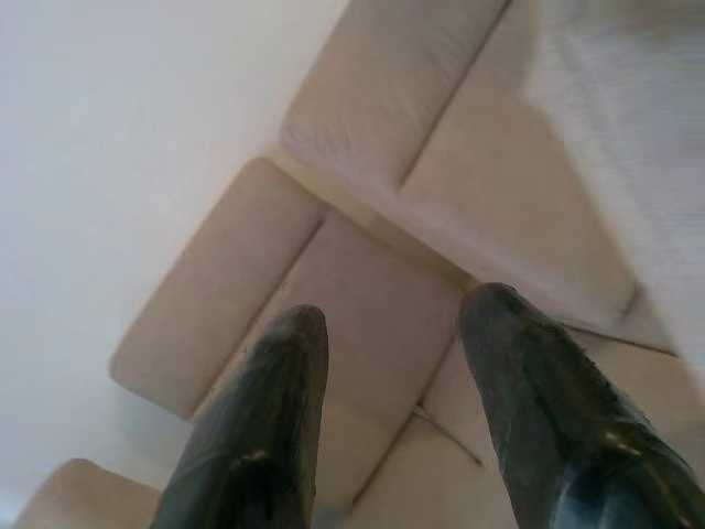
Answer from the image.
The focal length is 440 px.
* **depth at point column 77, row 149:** 85.4 centimetres
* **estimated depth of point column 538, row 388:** 6.6 centimetres
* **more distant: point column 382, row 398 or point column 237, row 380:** point column 382, row 398
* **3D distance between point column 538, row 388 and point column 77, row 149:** 100.3 centimetres
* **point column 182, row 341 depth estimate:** 87.3 centimetres
